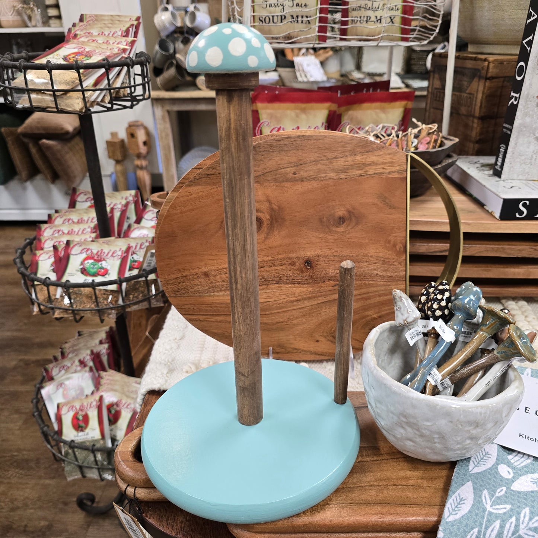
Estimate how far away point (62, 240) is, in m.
0.893
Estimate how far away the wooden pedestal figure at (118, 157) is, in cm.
216.6
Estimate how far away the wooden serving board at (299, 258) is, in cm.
56.8
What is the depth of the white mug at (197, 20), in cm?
169.3
